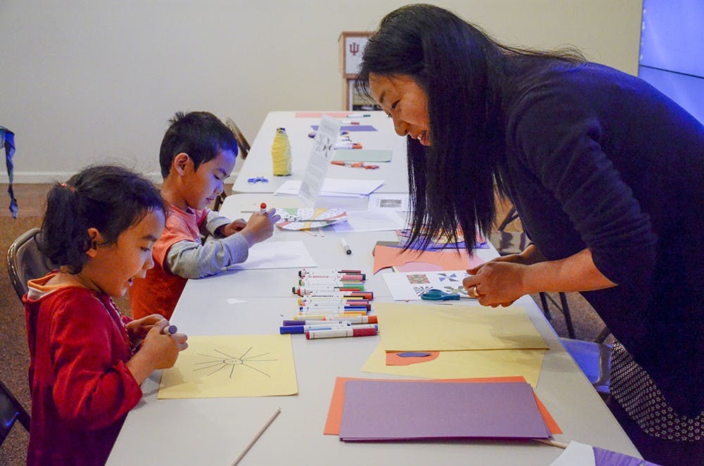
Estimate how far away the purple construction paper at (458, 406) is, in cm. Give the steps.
Endpoints: (342, 412), (540, 412)
Physical size ≈ 30.9 cm
Size in pixels = 540 - 342 = 198 px
Focal length ≈ 710 px
Distance = focal length · physical size / size in pixels = 710 · 30.9 / 198 = 110.8 cm
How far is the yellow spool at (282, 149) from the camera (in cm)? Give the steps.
Endpoints: (279, 127), (283, 176)
Physical size ≈ 18.6 cm
Size in pixels = √((283 - 279)² + (176 - 127)²) = 49 px
Distance = focal length · physical size / size in pixels = 710 · 18.6 / 49 = 269.5 cm
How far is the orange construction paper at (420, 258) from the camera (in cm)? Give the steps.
Endpoints: (372, 264), (482, 261)
Physical size ≈ 28.3 cm
Size in pixels = √((482 - 372)² + (264 - 261)²) = 110 px
Distance = focal length · physical size / size in pixels = 710 · 28.3 / 110 = 182.7 cm
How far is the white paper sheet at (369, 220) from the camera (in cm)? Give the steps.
Endpoints: (333, 226), (405, 223)
Physical size ≈ 21.9 cm
Size in pixels = √((405 - 333)² + (226 - 223)²) = 72 px
Distance = focal length · physical size / size in pixels = 710 · 21.9 / 72 = 216.0 cm
